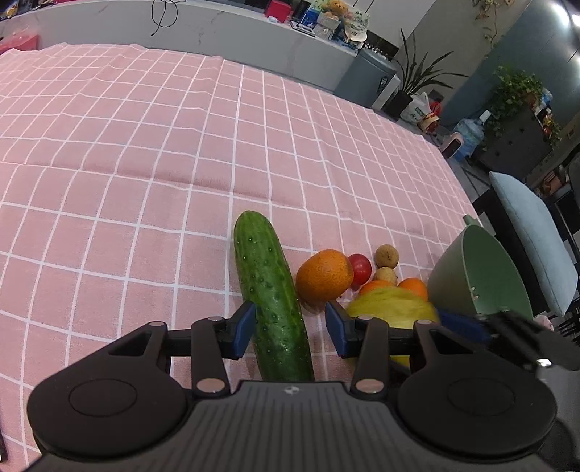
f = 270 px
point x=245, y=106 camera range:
34 centimeters
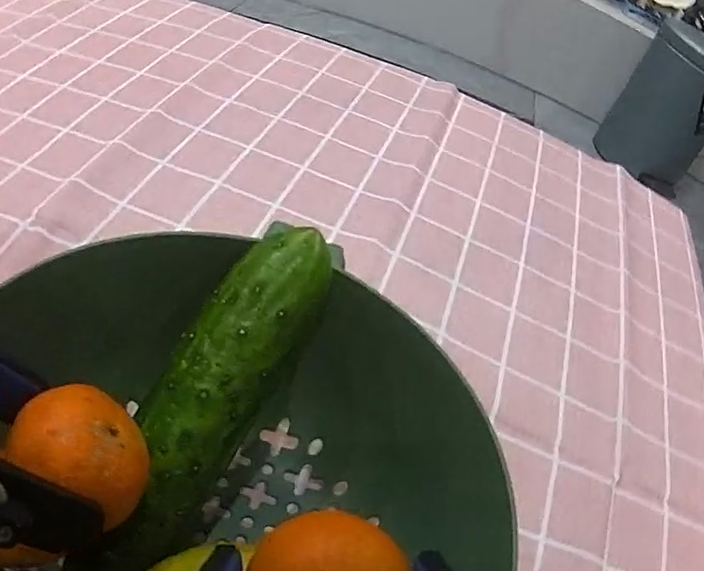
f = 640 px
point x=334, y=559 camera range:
13 centimeters
